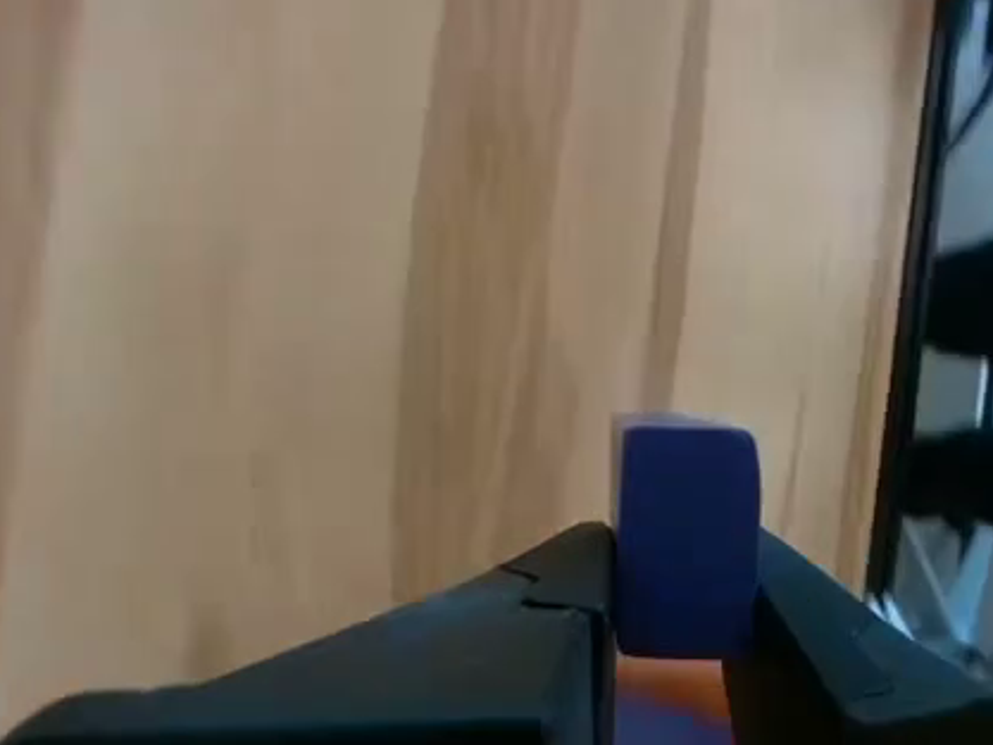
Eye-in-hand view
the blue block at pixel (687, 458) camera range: 8 cm
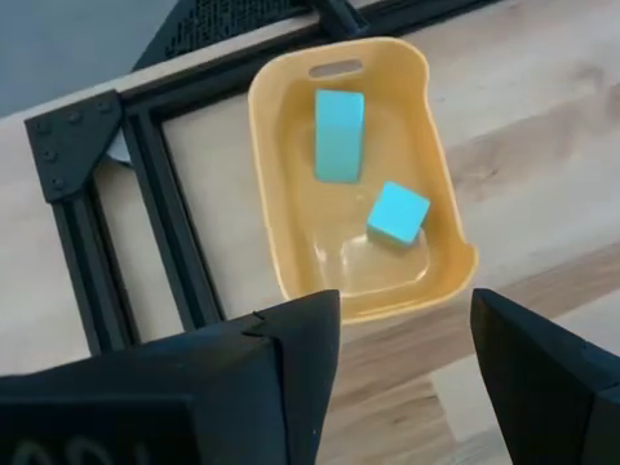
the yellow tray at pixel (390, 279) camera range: 27 cm
